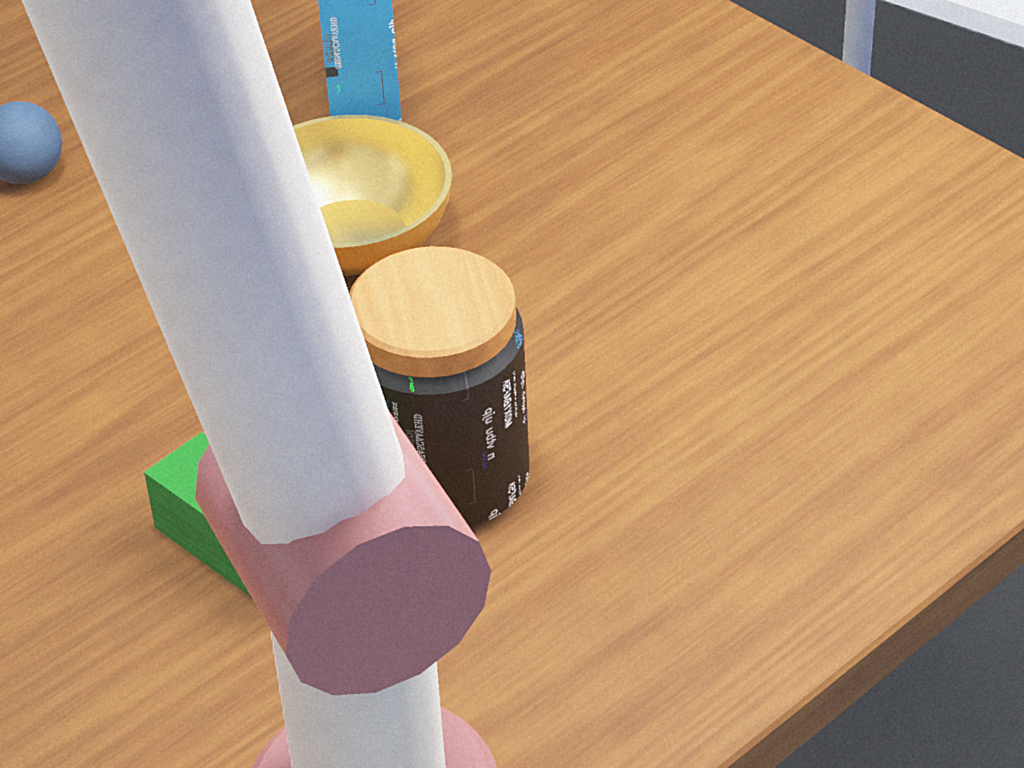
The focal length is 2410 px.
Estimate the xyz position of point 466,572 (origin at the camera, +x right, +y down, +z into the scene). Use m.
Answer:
(-0.015, 0.063, 0.804)

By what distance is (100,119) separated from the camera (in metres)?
0.66

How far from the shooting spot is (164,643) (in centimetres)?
102.3

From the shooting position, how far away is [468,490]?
104.4 cm

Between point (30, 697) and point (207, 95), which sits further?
point (30, 697)

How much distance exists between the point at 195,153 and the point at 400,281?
366mm

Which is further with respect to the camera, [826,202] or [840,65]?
[840,65]

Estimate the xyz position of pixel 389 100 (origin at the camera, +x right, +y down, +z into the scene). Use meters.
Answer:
(-0.063, -0.145, 1.233)

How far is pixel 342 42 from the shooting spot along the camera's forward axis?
47.49 inches

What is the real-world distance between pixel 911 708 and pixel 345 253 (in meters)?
0.87

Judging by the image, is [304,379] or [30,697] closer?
[304,379]

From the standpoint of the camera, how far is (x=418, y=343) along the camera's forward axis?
39.20 inches

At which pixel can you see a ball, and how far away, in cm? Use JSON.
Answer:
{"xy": [27, 142], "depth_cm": 123.1}

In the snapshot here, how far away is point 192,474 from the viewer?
1.05 meters

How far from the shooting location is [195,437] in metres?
1.06

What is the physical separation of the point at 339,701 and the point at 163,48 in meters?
0.29

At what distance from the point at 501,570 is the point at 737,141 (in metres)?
0.33

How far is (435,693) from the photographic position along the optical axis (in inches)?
34.53
